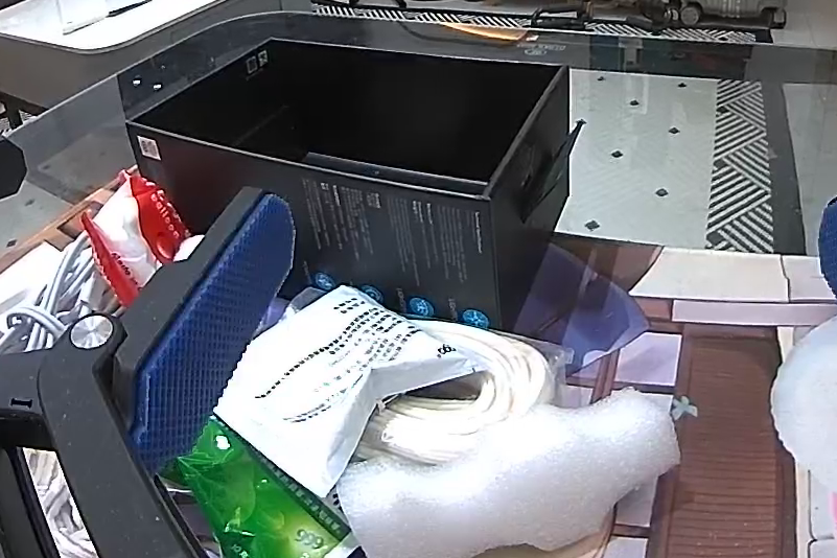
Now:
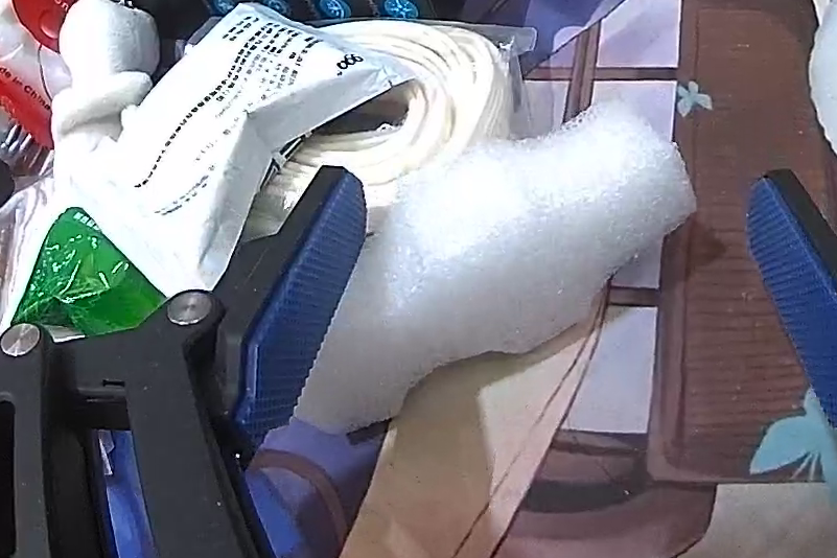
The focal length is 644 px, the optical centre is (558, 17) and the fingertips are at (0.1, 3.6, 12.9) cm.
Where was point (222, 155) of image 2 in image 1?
[338, 392]
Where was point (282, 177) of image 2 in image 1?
[381, 418]
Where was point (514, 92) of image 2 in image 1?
[556, 390]
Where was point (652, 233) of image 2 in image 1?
[651, 471]
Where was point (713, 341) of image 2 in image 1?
out of view
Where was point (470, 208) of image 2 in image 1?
[524, 441]
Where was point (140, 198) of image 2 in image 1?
[264, 405]
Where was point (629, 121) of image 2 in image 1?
[641, 402]
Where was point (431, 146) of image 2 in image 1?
[496, 416]
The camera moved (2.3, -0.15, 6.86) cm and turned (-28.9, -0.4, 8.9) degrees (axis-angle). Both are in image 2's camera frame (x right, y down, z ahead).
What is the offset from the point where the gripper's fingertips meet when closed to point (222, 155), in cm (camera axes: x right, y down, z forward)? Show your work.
In image 1: (338, 392)
Lens distortion: too large to triangulate
Estimated depth ≈ 12.1 cm
Right of the camera ≈ -7.1 cm
Down from the camera ≈ 2.9 cm
Offset = (right, down, depth) − fingertips = (-7.1, 2.9, 12.1) − (0.1, 3.6, 12.9) = (-7.2, -0.7, -0.8) cm
Between the fingers? no
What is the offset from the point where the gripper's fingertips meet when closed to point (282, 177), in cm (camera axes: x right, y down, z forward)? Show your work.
In image 1: (381, 418)
Lens distortion: significant, but it mostly cancels in the depth
With the camera's turn undone = (381, 418) rotated by (28.9, 0.4, -8.9) degrees = (444, 69)
Parallax in x = 444 − 282 = 162 px
Pixels from centre = 444 − 558 = -114 px
Depth = (focal length × move right − pixels from centre × move ahead) / parallax = (644 × 2.3 − (-114) × 6.86) / 162 = (1481.2 − (-782.04)) / 162 = 2263.24 / 162 = 14.0 cm
Right of the camera ≈ -6.6 cm
Down from the camera ≈ 3.8 cm
Offset = (right, down, depth) − fingertips = (-6.6, 3.8, 14.0) − (0.1, 3.6, 12.9) = (-6.7, 0.2, 1.1) cm
Between the fingers? no
